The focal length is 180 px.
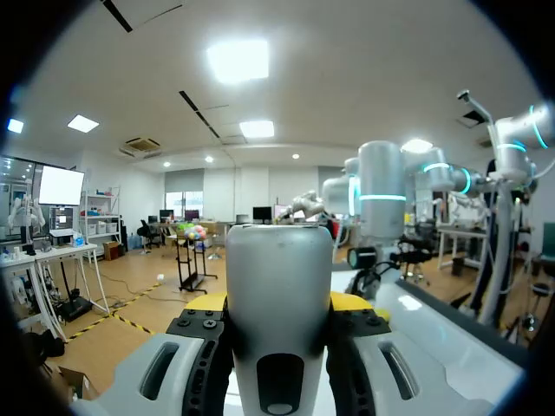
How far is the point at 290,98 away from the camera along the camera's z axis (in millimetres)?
2244

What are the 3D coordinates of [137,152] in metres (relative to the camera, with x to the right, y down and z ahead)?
(-3.571, -1.543, 3.306)

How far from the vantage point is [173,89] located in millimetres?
1637

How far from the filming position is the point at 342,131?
3.275m

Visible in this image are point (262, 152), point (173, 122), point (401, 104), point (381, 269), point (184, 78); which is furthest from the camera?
point (262, 152)

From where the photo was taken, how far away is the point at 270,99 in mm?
2261

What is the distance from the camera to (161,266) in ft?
9.689

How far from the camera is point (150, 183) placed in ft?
15.830

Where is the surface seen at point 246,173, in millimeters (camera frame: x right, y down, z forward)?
(-1047, -1210, 5309)

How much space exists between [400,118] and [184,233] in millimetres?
3782

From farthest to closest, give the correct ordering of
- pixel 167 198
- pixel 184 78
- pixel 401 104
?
1. pixel 167 198
2. pixel 401 104
3. pixel 184 78

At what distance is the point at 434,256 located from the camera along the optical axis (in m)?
3.154

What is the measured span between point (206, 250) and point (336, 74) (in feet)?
16.177

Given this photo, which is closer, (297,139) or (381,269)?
(381,269)

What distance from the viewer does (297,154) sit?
4.573 meters

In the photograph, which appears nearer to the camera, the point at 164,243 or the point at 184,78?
the point at 184,78

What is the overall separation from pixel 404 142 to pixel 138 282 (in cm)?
588.7

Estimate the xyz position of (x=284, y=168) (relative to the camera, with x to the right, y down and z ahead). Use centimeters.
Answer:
(6.2, -136.0, 533.8)

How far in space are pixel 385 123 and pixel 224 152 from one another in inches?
143.16

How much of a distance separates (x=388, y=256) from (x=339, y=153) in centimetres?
462.6

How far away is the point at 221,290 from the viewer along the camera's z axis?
2295 mm

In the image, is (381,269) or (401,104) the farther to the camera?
(401,104)

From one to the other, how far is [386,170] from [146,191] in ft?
20.691
